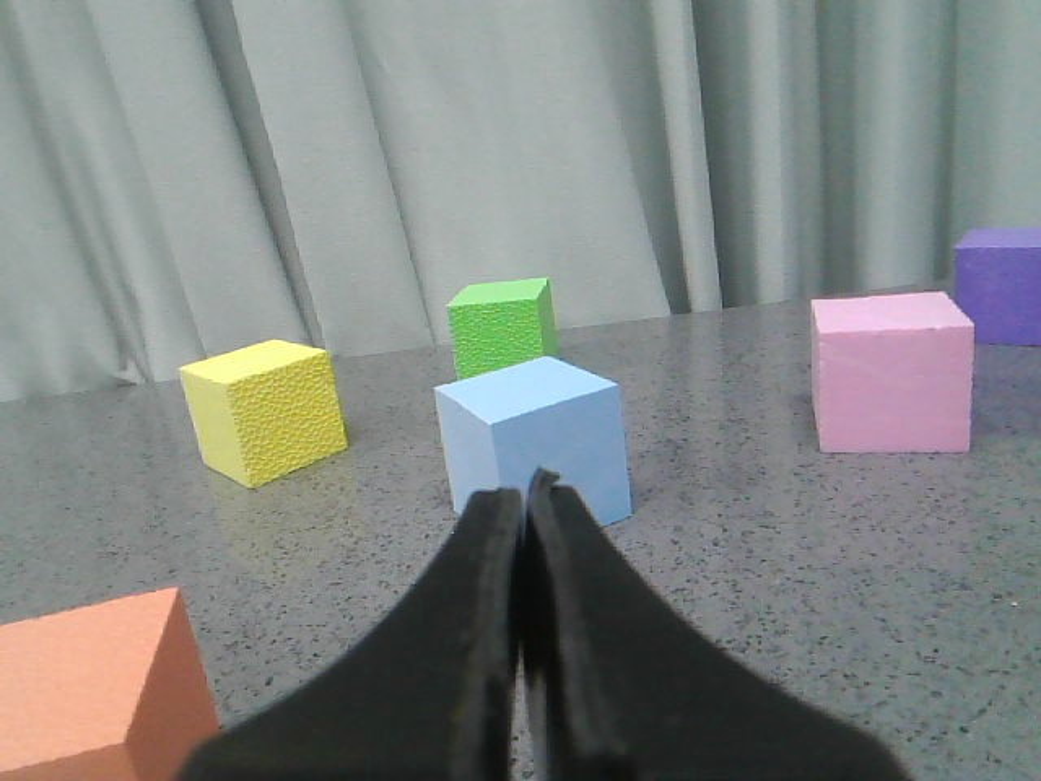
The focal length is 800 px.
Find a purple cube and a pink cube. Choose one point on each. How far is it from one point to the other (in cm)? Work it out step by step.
Purple cube: pixel (996, 259), depth ≈ 47.3 cm
Pink cube: pixel (890, 353), depth ≈ 35.5 cm
Difference across the image ≈ 12.8 cm
Depth difference = 47.3 - 35.5 = 11.8 cm
Total distance = sqrt(difference across the image^2 + depth difference^2) = sqrt(12.8^2 + 11.8^2) = 17.4 cm
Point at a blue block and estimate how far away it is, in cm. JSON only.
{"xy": [544, 414], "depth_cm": 31.3}
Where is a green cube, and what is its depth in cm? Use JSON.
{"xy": [500, 321], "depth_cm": 51.1}
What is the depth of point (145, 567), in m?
0.36
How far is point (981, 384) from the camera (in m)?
0.43
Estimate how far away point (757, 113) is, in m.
0.63
